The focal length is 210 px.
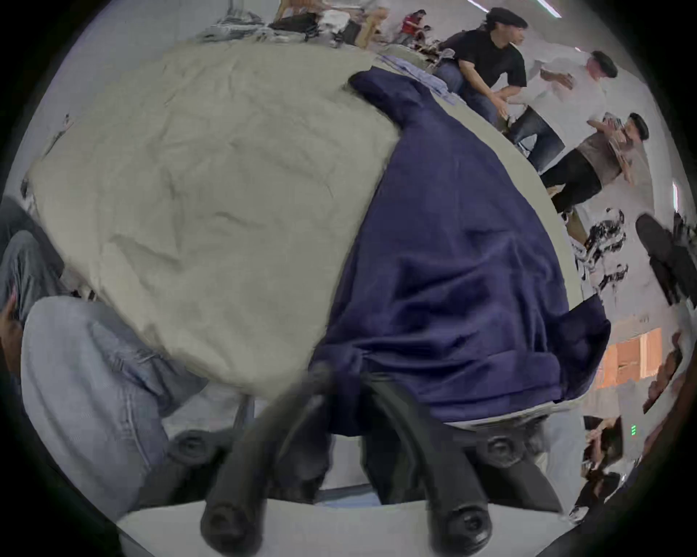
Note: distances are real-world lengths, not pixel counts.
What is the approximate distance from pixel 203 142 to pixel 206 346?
19.2 centimetres

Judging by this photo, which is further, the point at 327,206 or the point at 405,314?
the point at 327,206

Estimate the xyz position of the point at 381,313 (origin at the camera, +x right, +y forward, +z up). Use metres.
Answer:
(0.020, 0.125, -0.021)

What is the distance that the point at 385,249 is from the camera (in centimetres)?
14.7

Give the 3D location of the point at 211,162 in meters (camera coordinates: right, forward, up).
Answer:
(-0.123, 0.140, 0.106)

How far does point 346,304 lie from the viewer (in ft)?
0.423

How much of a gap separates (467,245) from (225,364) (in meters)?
0.217

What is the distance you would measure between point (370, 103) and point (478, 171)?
206 millimetres

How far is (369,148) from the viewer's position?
0.685ft

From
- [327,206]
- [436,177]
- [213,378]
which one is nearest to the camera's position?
[213,378]

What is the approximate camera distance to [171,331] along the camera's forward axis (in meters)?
0.093

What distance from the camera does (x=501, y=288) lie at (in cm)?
17.5

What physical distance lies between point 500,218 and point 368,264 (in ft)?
0.664

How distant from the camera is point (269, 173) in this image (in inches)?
6.10

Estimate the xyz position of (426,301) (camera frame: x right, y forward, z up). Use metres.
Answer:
(0.056, 0.141, -0.016)

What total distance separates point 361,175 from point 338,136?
6.7cm

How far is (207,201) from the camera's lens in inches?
5.06

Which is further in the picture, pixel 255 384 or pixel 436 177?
pixel 436 177

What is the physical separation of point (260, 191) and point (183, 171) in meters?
0.083

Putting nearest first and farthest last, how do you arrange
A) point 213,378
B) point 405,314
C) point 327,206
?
point 213,378
point 405,314
point 327,206

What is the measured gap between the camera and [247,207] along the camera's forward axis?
13.8 cm

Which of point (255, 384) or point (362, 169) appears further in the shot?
point (362, 169)

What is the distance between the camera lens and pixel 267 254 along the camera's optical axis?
5.18 inches
